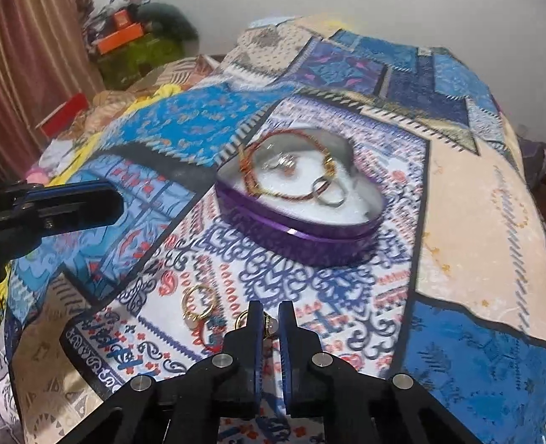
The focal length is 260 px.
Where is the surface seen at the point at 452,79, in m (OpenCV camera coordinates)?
(0.460, -0.377, 0.474)

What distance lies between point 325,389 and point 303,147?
0.500 feet

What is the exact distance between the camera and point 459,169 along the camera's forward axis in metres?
0.22

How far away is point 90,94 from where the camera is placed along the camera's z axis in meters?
1.33

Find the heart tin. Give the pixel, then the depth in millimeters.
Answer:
(298, 236), 134 millimeters

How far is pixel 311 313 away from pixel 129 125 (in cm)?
33.3

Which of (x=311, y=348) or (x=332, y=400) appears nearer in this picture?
(x=332, y=400)

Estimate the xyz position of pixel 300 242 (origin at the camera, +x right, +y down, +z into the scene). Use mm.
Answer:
(14, 11, 136)

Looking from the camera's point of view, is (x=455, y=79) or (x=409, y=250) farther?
(x=455, y=79)

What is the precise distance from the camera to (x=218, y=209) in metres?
0.17

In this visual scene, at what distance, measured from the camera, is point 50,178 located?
0.54 meters

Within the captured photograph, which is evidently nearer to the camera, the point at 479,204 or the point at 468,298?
the point at 468,298

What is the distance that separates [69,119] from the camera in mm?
846

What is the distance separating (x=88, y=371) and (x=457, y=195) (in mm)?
301

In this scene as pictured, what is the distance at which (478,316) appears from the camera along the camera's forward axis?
0.12 metres

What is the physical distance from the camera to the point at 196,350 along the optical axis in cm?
11.6

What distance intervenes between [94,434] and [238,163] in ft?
0.50

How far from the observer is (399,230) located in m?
0.17
